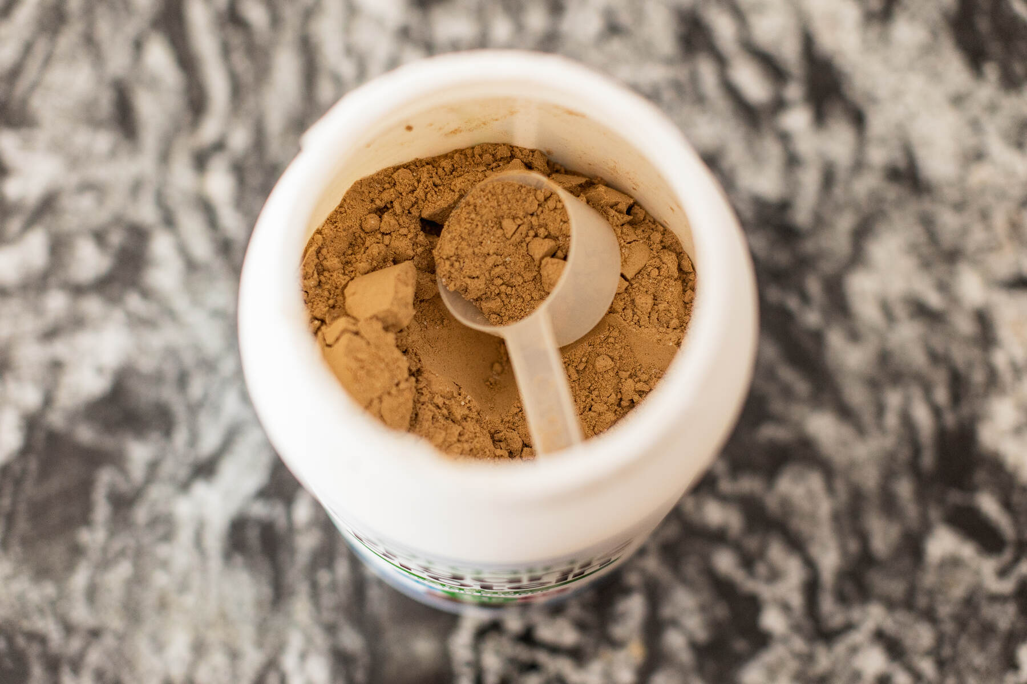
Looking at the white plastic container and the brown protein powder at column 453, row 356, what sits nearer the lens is the white plastic container.
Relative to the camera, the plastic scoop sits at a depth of 0.299 metres.
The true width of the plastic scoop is 0.041 metres.
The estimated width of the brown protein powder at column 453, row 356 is 0.103 metres.
